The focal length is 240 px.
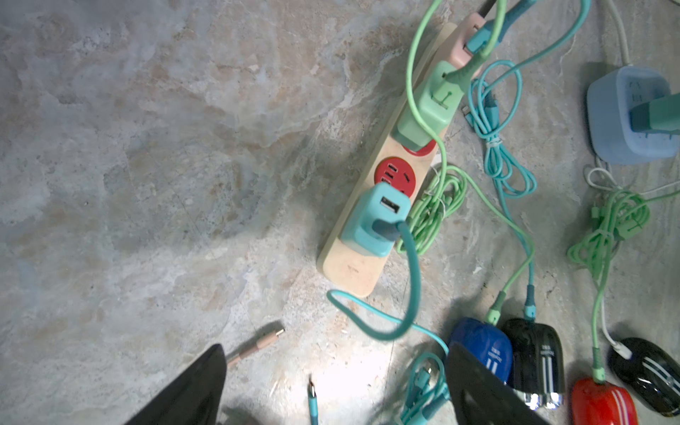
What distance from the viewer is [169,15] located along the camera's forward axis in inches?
7.77

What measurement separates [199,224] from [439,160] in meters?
0.228

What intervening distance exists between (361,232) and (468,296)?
6.26 inches

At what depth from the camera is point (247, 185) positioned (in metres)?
0.200

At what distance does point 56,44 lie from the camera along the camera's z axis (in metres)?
0.183

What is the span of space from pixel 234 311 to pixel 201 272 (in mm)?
40

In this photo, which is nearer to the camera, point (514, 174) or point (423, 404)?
point (423, 404)

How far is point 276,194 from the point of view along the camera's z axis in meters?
0.204

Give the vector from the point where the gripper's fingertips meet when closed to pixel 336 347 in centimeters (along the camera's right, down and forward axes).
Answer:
(0.1, 5.7, 11.2)

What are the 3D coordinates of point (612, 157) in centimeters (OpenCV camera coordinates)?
(31.6, -6.3, 27.1)

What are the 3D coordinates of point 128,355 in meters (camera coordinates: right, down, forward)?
(-0.156, 0.098, 0.179)

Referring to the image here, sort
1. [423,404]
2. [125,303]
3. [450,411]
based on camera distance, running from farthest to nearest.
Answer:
[450,411]
[423,404]
[125,303]

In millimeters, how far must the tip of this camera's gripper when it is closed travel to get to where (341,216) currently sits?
118

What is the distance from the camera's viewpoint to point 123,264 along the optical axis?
0.597ft

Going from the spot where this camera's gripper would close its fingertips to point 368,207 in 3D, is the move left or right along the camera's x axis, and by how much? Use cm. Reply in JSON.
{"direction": "right", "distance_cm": 2.1}

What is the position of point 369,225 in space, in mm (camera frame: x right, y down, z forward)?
(22, 6, 151)

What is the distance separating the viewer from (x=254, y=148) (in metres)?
0.203

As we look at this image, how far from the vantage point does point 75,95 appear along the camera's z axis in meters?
0.184

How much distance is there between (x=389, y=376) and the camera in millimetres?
217

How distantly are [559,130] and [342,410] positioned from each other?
364mm

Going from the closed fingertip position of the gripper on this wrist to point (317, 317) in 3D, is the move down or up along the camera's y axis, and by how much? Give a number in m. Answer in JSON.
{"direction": "down", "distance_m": 0.032}

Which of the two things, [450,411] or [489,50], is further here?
[450,411]

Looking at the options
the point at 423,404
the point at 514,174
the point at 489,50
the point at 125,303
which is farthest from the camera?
the point at 514,174

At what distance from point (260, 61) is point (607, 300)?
44.3 centimetres

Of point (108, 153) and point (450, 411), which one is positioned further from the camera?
point (450, 411)

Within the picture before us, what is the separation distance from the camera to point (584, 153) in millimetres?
280

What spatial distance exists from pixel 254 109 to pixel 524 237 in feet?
0.915
